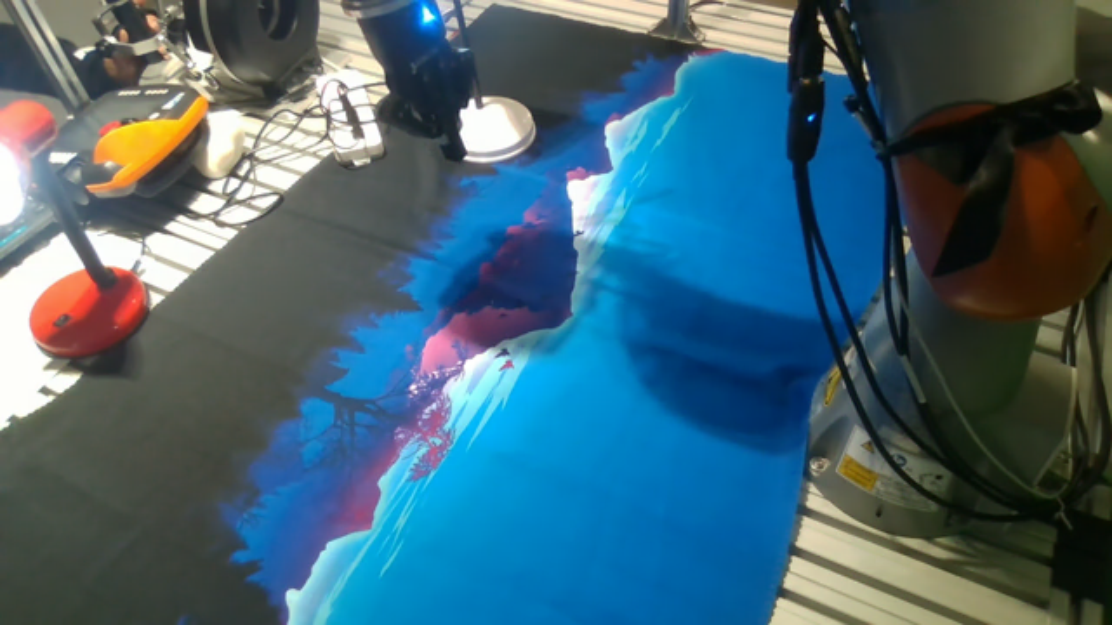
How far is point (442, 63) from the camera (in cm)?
76.9
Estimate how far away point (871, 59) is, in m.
0.515
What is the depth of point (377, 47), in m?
0.731
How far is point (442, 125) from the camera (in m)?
0.798
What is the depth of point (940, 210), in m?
0.500
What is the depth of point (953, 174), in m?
0.488
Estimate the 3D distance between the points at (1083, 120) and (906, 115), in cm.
9.4
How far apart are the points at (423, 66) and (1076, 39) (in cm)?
52.9
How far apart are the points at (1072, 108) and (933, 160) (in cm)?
7.6
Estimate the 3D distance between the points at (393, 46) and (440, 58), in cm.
5.9
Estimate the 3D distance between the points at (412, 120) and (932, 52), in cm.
46.4
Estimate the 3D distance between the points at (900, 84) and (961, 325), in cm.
16.3
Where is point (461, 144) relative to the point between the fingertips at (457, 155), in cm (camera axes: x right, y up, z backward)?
0.5, 0.9, 1.0
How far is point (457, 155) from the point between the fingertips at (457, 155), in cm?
1.5
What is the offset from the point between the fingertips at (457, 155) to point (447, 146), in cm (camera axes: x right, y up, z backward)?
-0.8, 0.4, 2.4
